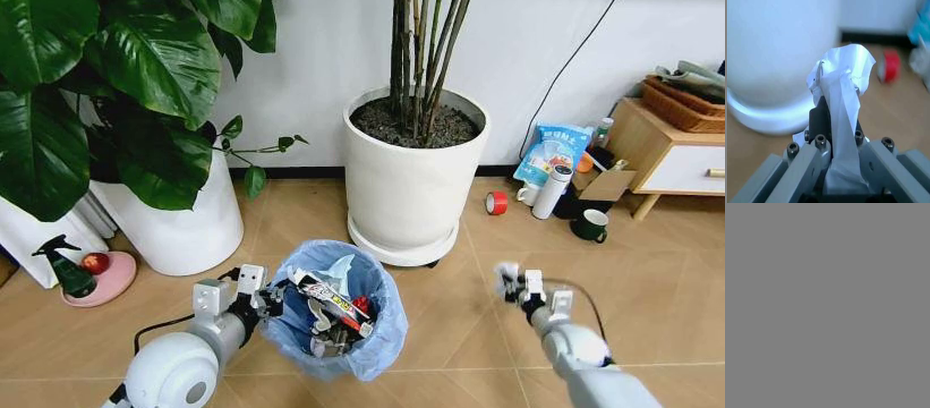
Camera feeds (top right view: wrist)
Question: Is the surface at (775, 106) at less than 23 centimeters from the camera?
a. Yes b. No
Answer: b. No

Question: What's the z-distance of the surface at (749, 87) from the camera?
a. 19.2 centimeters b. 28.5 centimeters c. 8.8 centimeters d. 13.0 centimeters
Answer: b. 28.5 centimeters

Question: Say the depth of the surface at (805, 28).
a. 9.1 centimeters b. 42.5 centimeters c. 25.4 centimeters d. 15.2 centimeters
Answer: c. 25.4 centimeters

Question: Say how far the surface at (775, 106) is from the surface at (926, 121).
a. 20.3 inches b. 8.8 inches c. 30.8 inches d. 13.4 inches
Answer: a. 20.3 inches

